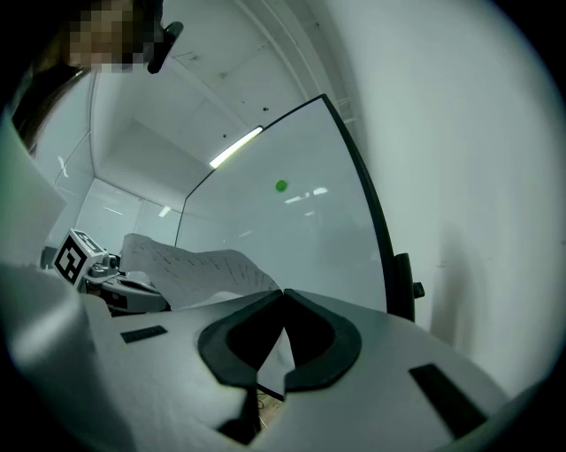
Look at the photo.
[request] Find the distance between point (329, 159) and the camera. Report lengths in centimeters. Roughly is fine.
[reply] 27 cm.
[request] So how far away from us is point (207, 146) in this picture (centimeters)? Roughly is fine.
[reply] 254 cm.
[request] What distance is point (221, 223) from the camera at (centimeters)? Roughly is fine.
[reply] 47 cm.
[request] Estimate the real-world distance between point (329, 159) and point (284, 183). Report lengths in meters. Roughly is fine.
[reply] 0.12 m.
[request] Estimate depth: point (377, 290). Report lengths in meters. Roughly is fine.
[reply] 0.16 m.
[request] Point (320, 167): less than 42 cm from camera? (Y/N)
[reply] Y.
